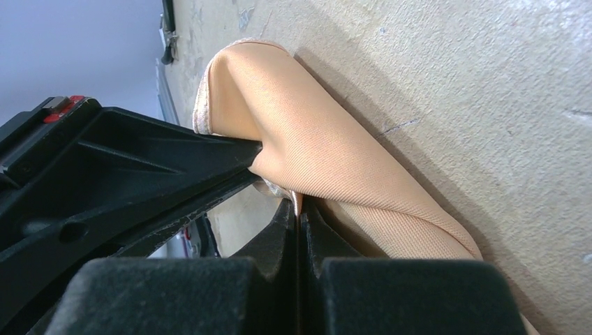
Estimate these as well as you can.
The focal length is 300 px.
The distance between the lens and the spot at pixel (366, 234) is 95 mm.
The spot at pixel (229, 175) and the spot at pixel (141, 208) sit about 37 mm from each other.
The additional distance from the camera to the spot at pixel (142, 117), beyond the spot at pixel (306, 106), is 38 mm.
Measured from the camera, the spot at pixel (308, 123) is 105 mm away.
